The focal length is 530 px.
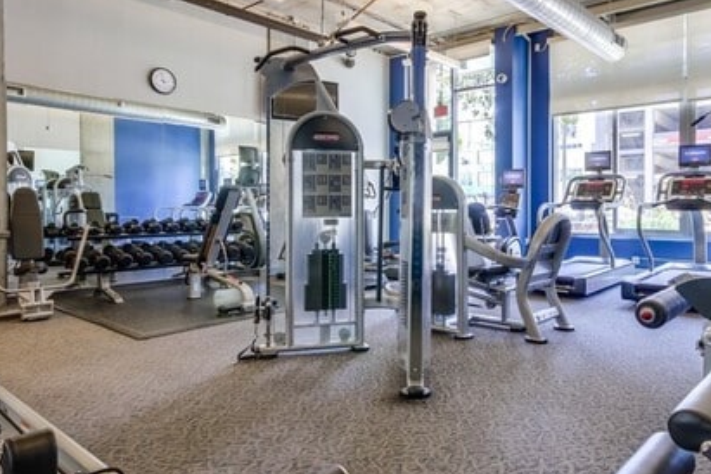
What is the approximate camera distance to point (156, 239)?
750cm

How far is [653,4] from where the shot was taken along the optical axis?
7171mm

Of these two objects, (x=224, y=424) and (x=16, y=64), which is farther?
(x=16, y=64)

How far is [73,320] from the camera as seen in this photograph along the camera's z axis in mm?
5509

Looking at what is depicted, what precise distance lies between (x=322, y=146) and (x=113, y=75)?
394 cm

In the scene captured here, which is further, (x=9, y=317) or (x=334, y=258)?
(x=9, y=317)

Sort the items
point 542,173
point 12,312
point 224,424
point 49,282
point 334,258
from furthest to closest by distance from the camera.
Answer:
point 542,173, point 49,282, point 12,312, point 334,258, point 224,424

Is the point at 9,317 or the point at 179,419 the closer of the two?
the point at 179,419

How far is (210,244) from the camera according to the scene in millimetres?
6076

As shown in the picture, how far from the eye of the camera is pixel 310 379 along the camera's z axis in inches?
144

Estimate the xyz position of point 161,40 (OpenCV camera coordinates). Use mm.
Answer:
(-2566, -2648, 7342)

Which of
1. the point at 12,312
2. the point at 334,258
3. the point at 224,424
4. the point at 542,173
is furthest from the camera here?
the point at 542,173

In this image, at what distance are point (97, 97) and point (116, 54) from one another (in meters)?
0.60

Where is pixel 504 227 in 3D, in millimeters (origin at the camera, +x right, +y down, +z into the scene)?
(2386, -157, 8252)

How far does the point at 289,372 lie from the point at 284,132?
16.0 ft

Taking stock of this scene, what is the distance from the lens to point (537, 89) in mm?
8632

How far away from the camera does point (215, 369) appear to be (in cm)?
392

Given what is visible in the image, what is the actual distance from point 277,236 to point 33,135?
3.34 meters

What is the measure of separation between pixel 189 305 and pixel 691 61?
7.50 metres

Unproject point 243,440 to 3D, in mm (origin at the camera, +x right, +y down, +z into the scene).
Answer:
(-542, 1001, 2741)

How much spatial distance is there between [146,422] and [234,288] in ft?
10.3

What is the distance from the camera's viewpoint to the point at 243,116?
27.1ft

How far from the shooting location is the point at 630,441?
2537 millimetres
